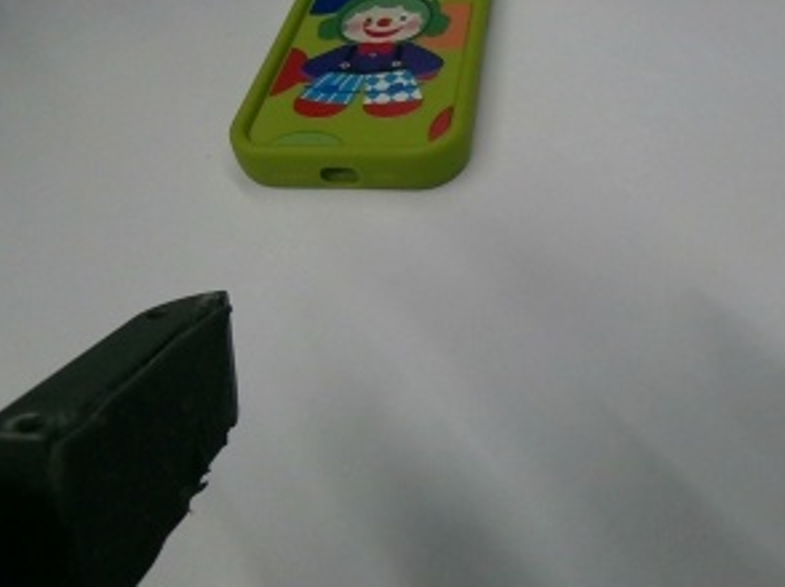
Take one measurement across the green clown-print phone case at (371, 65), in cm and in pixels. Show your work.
Real size ≈ 7.4 cm
Edge pixels: (264, 63), (478, 68)
Apparent size = √((478 - 264)² + (68 - 63)²) = 214 px
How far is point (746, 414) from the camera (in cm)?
12.7
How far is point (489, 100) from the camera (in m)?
0.198
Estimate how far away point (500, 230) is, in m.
0.164
